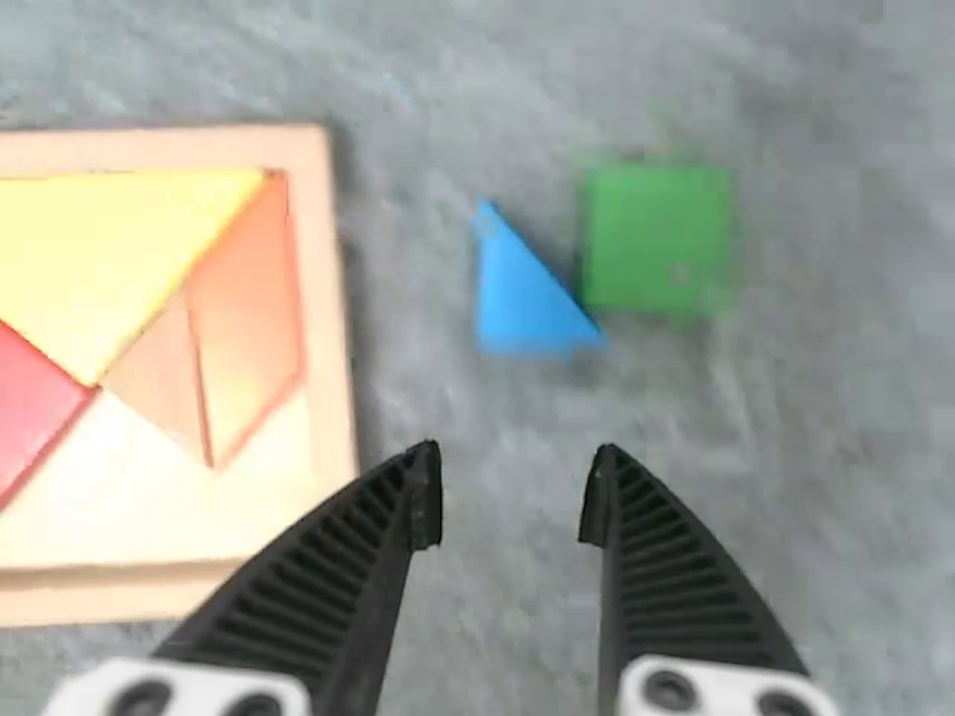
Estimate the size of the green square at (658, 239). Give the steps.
True size ~ 3.6 cm
Edge pixels: (656, 311), (661, 165)
Apparent size = sqrt((661 - 656)**2 + (311 - 165)**2) = 146 px
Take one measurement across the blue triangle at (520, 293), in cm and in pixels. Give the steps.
True size ~ 2.4 cm
Edge pixels: (477, 331), (547, 270)
Apparent size = sqrt((547 - 477)**2 + (331 - 270)**2) = 93 px
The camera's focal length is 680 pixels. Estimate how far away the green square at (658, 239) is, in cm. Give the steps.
Distance = focal length * true size / apparent size = 680 * 3.6 / 146 = 16.8 cm
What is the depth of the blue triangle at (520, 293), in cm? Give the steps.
Distance = focal length * true size / apparent size = 680 * 2.4 / 93 = 17.5 cm
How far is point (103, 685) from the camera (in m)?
0.070
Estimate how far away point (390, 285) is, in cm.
18.1
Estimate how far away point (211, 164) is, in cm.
16.9
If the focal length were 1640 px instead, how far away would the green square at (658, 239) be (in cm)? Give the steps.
Distance = focal length * true size / apparent size = 1640 * 3.6 / 146 = 40.4 cm
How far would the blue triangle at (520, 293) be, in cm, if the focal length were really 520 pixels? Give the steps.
Distance = focal length * true size / apparent size = 520 * 2.4 / 93 = 13.4 cm
